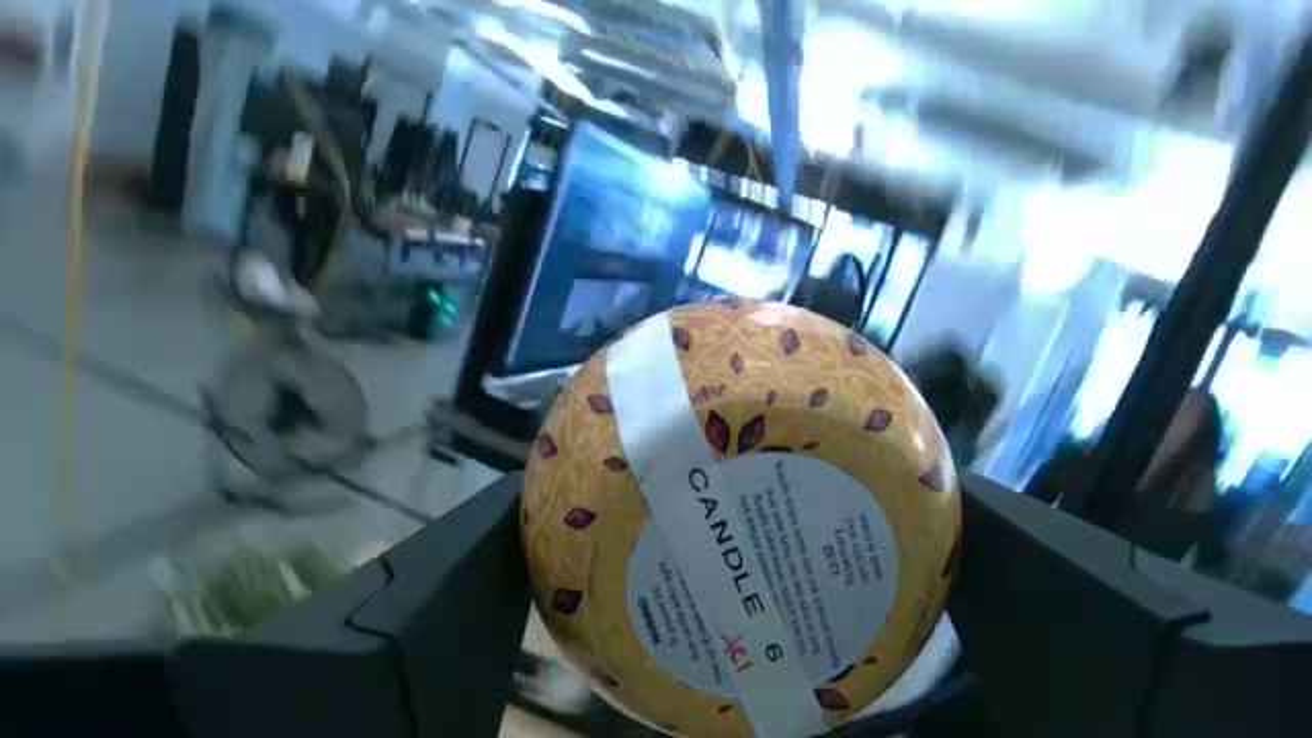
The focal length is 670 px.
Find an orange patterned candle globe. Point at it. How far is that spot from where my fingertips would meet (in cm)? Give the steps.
Where the fingertips would meet: pixel (723, 490), depth ≈ 11.0 cm
Orange patterned candle globe: pixel (831, 521), depth ≈ 8.4 cm
Forward = object depth − fingertip depth = 8.4 − 11.0 = -2.6 cm
Right of the fingertips ≈ 1.1 cm
Down from the fingertips ≈ 0.0 cm
Straight-line distance = √(forward² + right² + down²) = √((-2.6)² + 1.1² + 0.0²) = 2.8 cm
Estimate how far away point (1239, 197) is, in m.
0.57
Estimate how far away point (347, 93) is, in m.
4.12
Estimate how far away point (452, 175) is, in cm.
399.1
